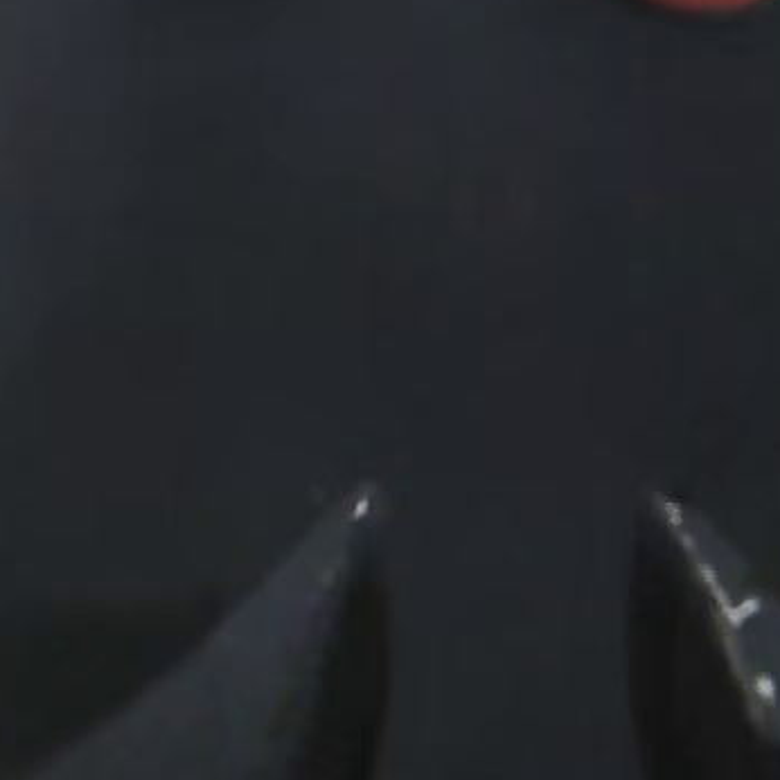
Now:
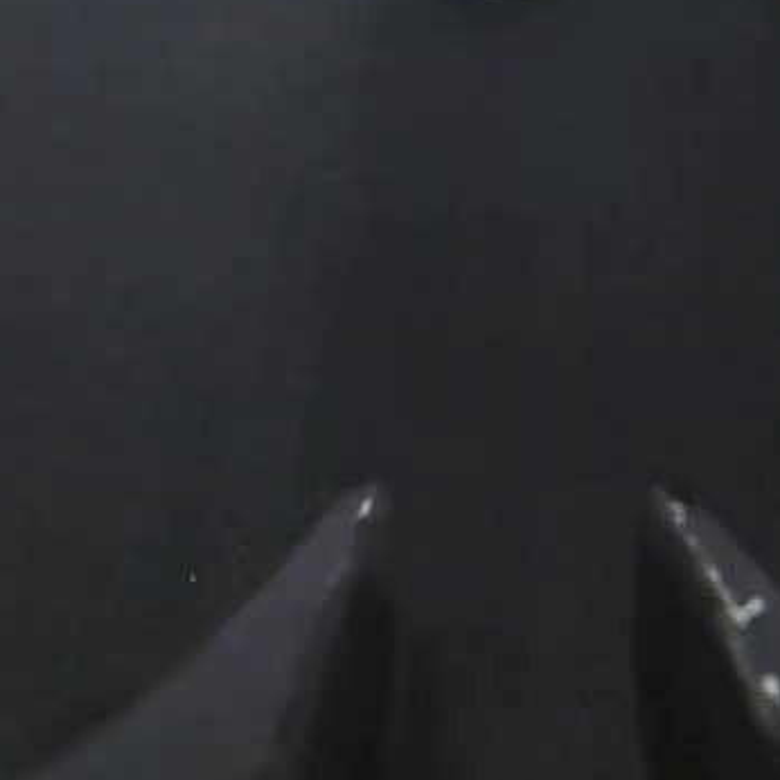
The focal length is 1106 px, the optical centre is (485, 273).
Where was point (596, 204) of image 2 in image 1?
[378, 187]
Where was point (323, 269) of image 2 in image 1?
[111, 294]
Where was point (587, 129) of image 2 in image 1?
[359, 108]
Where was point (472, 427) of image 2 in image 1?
[287, 437]
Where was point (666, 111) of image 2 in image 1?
[433, 80]
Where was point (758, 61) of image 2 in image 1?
[515, 18]
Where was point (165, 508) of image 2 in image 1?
out of view
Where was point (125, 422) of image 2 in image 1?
out of view
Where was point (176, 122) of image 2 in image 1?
out of view
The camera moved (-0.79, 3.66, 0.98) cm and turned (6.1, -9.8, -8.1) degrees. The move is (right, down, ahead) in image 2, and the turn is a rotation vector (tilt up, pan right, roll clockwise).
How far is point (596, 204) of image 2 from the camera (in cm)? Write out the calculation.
In image 1: (378, 187)
Lens distortion: small
With the camera's turn undone = (378, 187) rotated by (-6.1, 9.8, 8.1) degrees = (572, 304)
Shift in y = 304 - 204 = 100 px
Pixels from centre = 304 - 273 = 31 px
Depth = (focal length * move down - pixels from centre * move ahead) / shift = (1106 * 3.66 - 31 * 0.98) / 100 = (4047.96 - 30.38) / 100 = 4017.58 / 100 = 40.2 cm
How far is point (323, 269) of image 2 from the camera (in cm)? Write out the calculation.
In image 1: (111, 294)
Lens distortion: small
With the camera's turn undone = (111, 294) rotated by (-6.1, 9.8, 8.1) degrees = (303, 371)
Shift in y = 371 - 269 = 102 px
Pixels from centre = 371 - 273 = 98 px
Depth = (focal length * move down - pixels from centre * move ahead) / shift = (1106 * 3.66 - 98 * 0.98) / 102 = (4047.96 - 96.04) / 102 = 3951.92 / 102 = 38.7 cm
